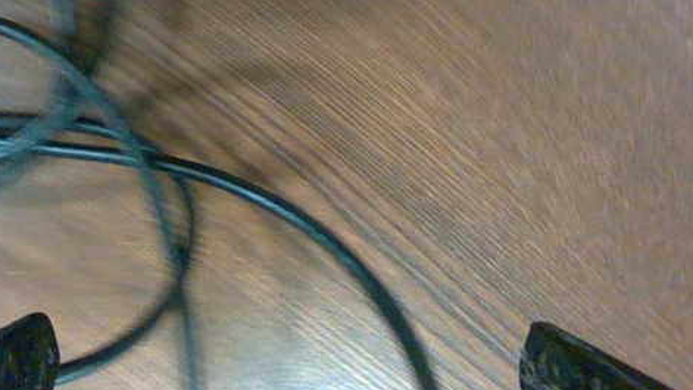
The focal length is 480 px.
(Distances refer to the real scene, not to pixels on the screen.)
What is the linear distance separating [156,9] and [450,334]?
0.18m

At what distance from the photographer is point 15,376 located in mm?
77

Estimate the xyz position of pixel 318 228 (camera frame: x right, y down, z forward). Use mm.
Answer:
(-12, 14, 198)

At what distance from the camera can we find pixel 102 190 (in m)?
0.18

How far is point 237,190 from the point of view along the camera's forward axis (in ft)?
0.61

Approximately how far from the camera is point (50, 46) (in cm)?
16.4

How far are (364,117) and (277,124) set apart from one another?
0.04m

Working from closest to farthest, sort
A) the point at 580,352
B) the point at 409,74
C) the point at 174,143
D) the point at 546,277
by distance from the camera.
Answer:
the point at 580,352, the point at 174,143, the point at 409,74, the point at 546,277

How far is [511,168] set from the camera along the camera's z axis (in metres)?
0.22

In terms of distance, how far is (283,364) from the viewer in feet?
0.65

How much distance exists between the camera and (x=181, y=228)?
0.18m

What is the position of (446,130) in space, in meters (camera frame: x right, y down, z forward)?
(0.042, -0.028, 0.209)

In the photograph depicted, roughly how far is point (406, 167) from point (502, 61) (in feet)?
0.21

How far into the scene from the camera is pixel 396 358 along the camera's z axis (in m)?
0.21

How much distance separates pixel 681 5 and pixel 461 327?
0.18 meters

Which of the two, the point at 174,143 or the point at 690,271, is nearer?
the point at 174,143

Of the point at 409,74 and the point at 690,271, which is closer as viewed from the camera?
the point at 409,74

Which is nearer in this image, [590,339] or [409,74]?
[409,74]

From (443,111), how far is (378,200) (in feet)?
0.16

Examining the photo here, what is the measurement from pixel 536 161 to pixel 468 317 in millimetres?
75

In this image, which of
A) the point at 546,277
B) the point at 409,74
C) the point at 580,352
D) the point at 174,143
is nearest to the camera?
the point at 580,352

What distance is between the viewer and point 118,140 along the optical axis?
174 millimetres

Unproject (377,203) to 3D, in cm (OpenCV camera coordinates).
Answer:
(1.2, 0.3, 20.4)
